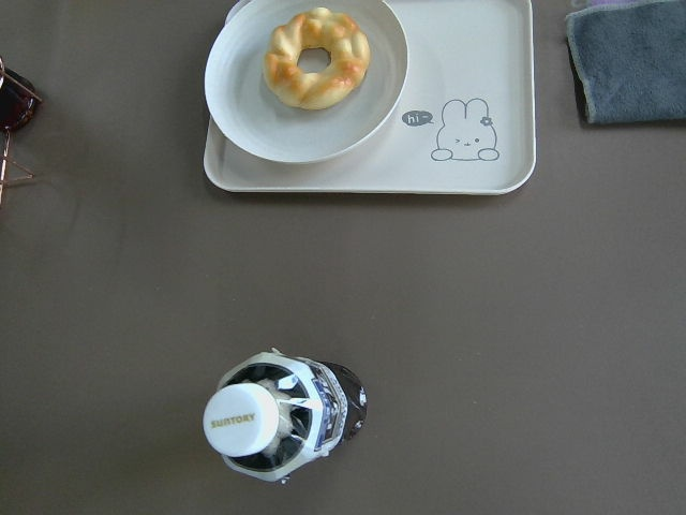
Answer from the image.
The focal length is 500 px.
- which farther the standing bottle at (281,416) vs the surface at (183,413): surface at (183,413)
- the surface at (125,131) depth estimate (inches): 20.4
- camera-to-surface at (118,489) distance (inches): 16.7
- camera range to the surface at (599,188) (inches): 16.7
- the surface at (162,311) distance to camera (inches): 18.1
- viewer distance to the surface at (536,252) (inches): 16.5
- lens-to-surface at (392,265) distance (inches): 17.1
